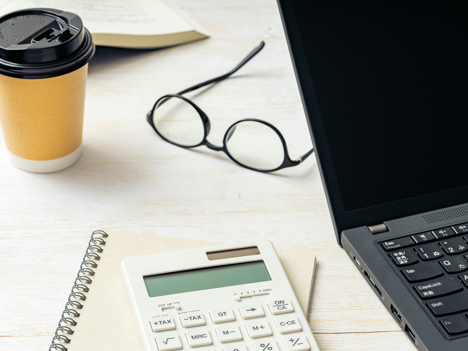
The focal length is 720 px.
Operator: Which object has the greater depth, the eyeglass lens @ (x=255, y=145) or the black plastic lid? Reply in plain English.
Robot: Of the pair the eyeglass lens @ (x=255, y=145) and the black plastic lid, the one farther out is the eyeglass lens.
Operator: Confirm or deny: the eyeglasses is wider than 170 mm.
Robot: no
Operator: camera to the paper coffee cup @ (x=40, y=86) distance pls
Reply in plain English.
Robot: The paper coffee cup @ (x=40, y=86) is at a depth of 498 mm.
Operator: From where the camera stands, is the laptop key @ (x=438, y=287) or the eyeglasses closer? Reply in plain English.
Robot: In the comparison between the laptop key @ (x=438, y=287) and the eyeglasses, the closer to the camera is the laptop key.
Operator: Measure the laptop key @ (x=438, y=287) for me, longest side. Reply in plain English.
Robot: The overall length of the laptop key @ (x=438, y=287) works out to 28 mm.
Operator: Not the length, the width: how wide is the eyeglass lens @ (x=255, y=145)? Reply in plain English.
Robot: The real-world width of the eyeglass lens @ (x=255, y=145) is close to 50 mm.
